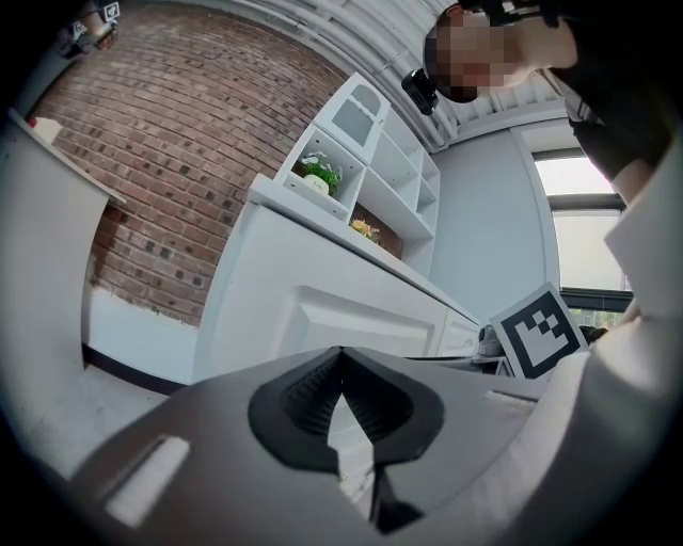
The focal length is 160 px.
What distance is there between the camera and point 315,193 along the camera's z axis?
0.524 m

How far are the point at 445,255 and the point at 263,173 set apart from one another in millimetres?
1430

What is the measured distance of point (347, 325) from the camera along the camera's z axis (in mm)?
165

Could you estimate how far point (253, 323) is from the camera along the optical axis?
0.366ft

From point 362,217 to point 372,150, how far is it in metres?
0.439

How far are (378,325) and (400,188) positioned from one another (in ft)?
3.580

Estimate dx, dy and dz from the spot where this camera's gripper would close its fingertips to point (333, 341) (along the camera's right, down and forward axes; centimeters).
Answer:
(-1.8, 2.0, 4.6)

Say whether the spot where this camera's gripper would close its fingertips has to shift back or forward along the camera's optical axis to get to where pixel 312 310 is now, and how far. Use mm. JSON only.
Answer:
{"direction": "forward", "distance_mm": 38}

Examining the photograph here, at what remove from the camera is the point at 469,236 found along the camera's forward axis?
3.688 ft

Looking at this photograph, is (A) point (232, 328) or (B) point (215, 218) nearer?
(A) point (232, 328)

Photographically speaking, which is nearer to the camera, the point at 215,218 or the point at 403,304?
the point at 403,304

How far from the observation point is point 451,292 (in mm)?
1112

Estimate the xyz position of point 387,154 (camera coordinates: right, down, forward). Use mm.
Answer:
(274, -713, 844)

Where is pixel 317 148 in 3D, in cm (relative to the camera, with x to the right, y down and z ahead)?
(-10.8, -51.0, 57.8)

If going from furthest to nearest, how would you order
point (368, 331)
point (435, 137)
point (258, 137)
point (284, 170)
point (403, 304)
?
point (435, 137), point (258, 137), point (284, 170), point (403, 304), point (368, 331)

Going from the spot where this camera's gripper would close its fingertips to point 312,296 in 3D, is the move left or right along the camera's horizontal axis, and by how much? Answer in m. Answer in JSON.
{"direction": "left", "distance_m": 0.037}

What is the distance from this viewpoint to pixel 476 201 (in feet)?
3.706

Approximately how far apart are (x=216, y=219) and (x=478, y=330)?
127.6cm

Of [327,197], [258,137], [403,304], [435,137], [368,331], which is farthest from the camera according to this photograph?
[435,137]

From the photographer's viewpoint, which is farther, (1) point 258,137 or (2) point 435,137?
(2) point 435,137

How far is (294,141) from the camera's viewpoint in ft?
2.426

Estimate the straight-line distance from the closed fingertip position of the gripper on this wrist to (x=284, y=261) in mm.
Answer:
82

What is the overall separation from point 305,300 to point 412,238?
3.882ft

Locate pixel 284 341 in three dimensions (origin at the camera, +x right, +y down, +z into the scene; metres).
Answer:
(-0.050, 0.061, 0.126)

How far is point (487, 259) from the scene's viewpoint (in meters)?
0.970

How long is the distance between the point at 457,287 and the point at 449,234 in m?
0.489

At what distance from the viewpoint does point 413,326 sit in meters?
0.243
